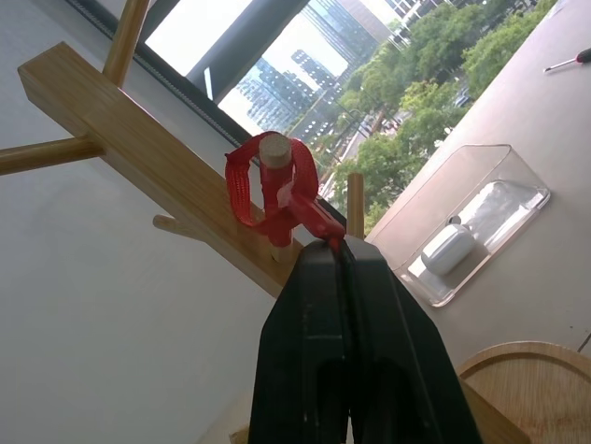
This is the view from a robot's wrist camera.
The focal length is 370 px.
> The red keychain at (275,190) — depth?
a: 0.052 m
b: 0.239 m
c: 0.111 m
c
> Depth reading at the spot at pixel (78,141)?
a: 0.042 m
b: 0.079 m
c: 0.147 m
c
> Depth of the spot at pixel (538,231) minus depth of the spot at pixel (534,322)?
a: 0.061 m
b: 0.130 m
a
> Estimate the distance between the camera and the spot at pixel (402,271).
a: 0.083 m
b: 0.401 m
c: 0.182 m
b
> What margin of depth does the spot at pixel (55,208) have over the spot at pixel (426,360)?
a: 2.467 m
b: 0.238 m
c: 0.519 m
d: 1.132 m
c
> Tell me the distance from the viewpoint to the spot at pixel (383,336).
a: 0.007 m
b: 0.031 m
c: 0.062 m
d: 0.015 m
c
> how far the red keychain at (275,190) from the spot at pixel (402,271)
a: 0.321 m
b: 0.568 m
a
